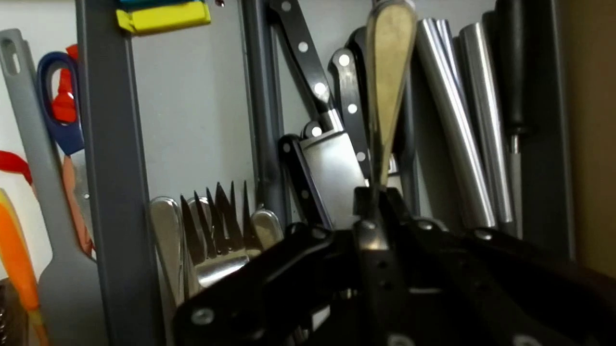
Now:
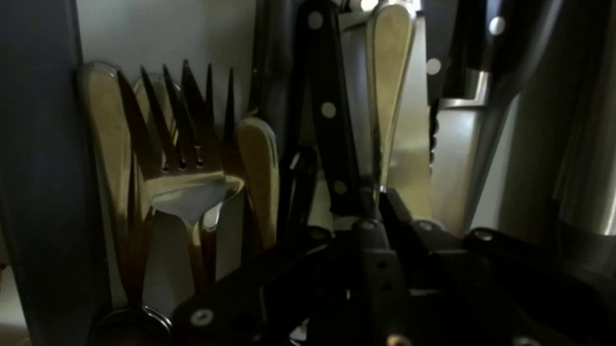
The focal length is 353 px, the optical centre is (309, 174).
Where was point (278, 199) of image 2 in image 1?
hidden
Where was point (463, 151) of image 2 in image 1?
hidden
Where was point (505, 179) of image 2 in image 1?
[431, 215]
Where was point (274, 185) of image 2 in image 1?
hidden
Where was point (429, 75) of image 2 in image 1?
[359, 161]
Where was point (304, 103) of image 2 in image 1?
[291, 194]
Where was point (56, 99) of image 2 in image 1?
[135, 225]
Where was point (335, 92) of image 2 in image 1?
[308, 183]
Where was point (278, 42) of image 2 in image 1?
[269, 162]
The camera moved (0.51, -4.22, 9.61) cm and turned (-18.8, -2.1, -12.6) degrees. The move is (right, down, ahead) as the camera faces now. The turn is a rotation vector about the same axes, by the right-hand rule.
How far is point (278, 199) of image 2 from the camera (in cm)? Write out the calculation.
In image 1: hidden, so can't triangulate
Depth: about 19.3 cm
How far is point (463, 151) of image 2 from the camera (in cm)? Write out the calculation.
In image 1: hidden, so can't triangulate
Depth: about 18.3 cm
